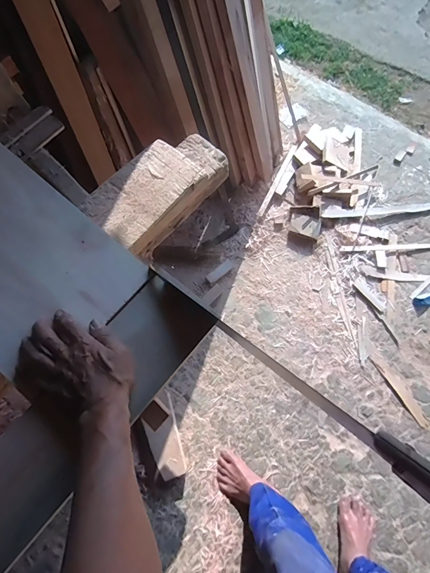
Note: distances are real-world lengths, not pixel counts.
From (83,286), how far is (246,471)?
848 mm

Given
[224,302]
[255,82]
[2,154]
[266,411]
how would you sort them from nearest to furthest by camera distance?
[2,154] < [255,82] < [266,411] < [224,302]

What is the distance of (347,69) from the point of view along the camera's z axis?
5.670 ft

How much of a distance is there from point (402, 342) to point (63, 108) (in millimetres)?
1326

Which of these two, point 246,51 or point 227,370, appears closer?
point 246,51

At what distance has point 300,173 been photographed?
1.37 m

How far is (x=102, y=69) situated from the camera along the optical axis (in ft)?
3.06

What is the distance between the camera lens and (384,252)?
1299mm

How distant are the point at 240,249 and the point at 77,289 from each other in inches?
34.97

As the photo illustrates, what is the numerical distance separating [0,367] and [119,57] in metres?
0.87

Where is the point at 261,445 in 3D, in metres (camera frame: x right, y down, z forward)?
(0.151, 0.513, 1.117)

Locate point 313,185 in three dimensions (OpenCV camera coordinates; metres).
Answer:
(0.389, -0.400, 1.316)

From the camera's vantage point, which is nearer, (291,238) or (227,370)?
(227,370)

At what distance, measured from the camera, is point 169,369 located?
1.632ft

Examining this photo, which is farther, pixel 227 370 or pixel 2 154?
pixel 227 370

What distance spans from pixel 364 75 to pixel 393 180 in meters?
0.73

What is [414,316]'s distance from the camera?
4.065 ft

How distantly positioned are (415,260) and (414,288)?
0.12m

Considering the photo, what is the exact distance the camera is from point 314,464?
110.0cm

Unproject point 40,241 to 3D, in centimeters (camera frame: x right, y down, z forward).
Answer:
(-26.9, -7.0, 52.3)

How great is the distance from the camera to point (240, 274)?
129.7 centimetres

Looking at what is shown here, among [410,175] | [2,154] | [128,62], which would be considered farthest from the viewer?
[410,175]

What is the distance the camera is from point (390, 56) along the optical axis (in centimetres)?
172.1
